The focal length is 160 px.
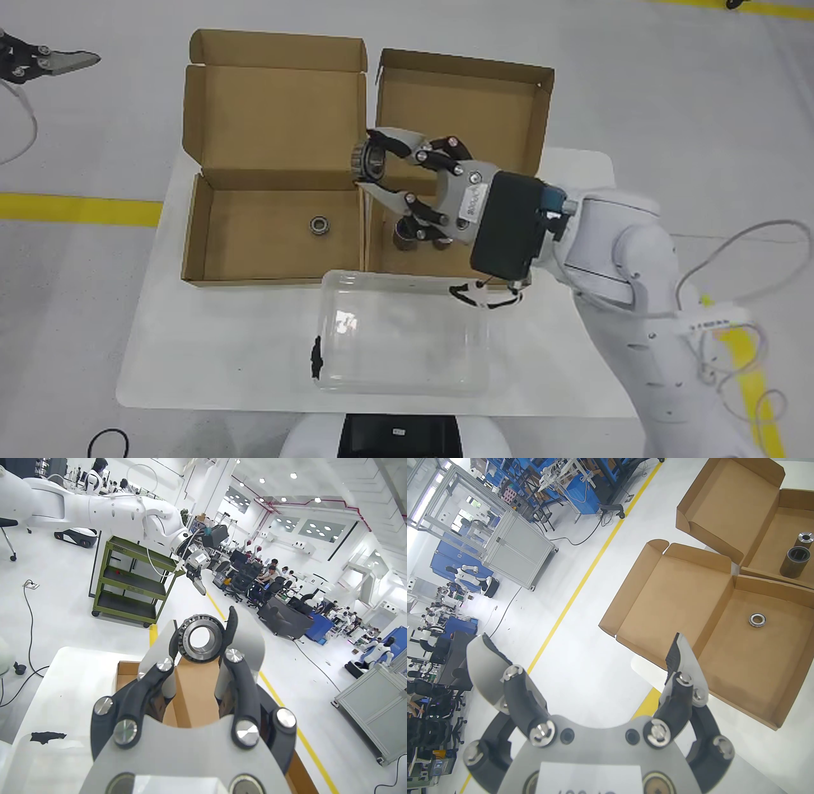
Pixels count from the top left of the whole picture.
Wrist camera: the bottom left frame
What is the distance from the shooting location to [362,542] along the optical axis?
15.415 feet

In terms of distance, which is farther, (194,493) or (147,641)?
(194,493)

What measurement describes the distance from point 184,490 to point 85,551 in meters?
4.928

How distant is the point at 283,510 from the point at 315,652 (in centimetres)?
613.8

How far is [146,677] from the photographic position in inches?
3.14

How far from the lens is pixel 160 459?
5.239 m

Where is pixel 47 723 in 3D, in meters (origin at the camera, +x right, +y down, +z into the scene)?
(-0.411, 0.259, 0.382)

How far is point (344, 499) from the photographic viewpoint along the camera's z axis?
13.805ft

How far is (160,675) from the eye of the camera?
0.270ft

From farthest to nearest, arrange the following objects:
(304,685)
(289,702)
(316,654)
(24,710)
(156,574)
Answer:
(316,654)
(304,685)
(289,702)
(156,574)
(24,710)

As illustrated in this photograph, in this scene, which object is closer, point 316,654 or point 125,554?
point 125,554

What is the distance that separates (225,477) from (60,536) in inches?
182.25

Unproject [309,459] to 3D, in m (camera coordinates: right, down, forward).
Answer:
(2.732, -4.225, 3.734)

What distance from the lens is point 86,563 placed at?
7.546 ft

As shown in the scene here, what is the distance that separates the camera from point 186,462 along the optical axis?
551.3cm

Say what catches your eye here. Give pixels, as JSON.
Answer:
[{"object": "bearing", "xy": [202, 641]}]

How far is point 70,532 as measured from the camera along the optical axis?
249.4 centimetres

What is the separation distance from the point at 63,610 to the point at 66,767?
1570 millimetres
